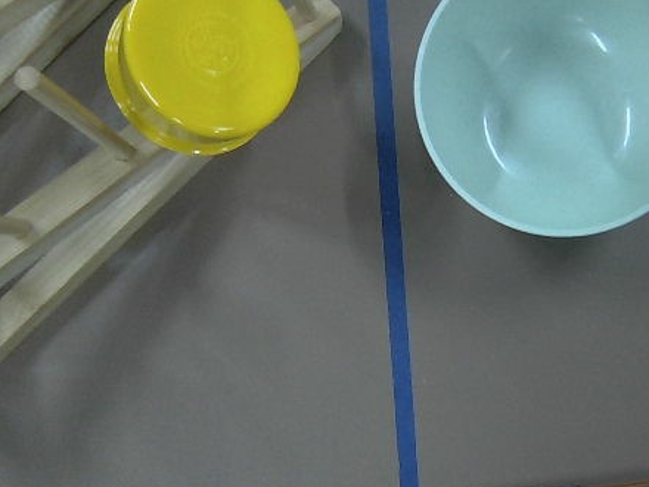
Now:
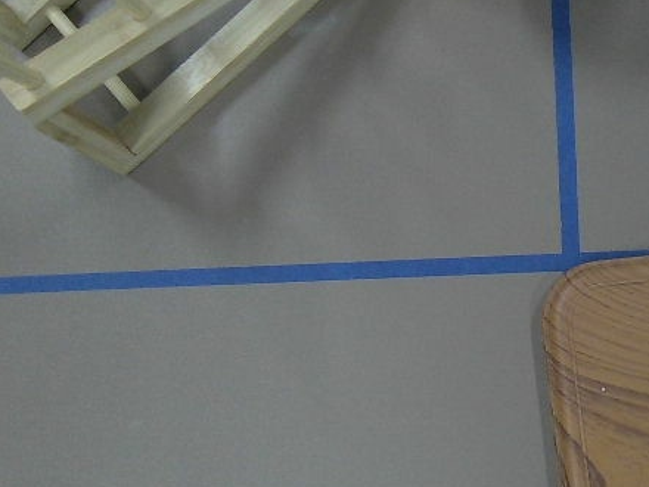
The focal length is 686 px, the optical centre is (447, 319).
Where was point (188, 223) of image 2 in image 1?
[8, 468]
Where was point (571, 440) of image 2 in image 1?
out of view
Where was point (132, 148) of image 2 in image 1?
out of view
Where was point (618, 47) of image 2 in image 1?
[454, 279]
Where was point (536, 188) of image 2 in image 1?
[371, 428]
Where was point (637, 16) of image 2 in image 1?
[473, 246]
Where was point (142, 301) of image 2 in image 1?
out of view
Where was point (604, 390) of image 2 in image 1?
out of view
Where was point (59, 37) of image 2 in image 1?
out of view
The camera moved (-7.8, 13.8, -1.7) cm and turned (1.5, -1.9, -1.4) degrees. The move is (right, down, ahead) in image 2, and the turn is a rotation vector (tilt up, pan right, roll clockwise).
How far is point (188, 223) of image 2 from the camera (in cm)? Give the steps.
In image 1: (8, 468)
Lens distortion: small
Corrected for the turn = (8, 468) rotated by (-1.5, 1.9, 1.4) degrees = (33, 473)
Shift in y = 473 - 223 = 250 px
Pixels from centre = 473 - 319 = 154 px
Depth = (focal length * move down - pixels from centre * move ahead) / shift = (686 * 13.8 - 154 * (-1.7)) / 250 = (9466.8 - (-261.8)) / 250 = 9728.6 / 250 = 38.9 cm
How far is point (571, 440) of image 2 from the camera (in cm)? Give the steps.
In image 1: out of view, so can't triangulate
Estimated depth: about 35.9 cm
